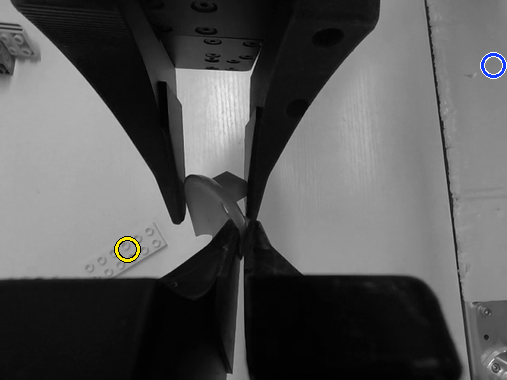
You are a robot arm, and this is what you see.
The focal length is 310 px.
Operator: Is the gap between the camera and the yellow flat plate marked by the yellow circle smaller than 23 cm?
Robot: nope
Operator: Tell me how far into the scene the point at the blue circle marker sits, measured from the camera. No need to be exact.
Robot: about 40 cm
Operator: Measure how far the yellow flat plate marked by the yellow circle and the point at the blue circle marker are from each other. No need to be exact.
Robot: about 52 cm
